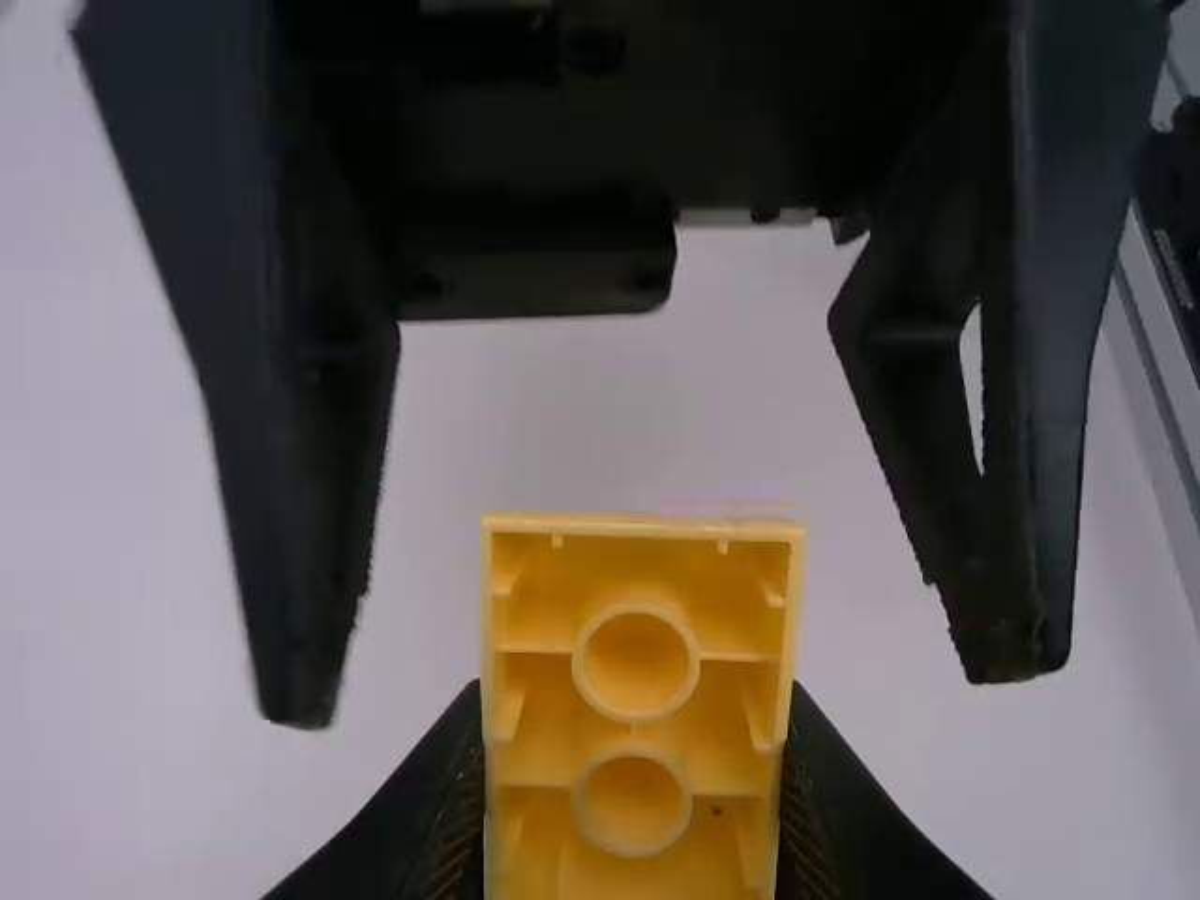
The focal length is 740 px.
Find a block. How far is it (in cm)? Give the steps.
Pixel: (640, 636)
Edges: (482, 706), (788, 706)
Span in pixels = 788 - 482 = 306 px
Actual span ≈ 3.4 cm
Distance from the camera = focal length · actual span / span in pixels = 740 · 3.4 / 306 = 8.2 cm
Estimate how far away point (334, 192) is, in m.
0.096
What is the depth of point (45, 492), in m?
0.314
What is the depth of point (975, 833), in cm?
27.3
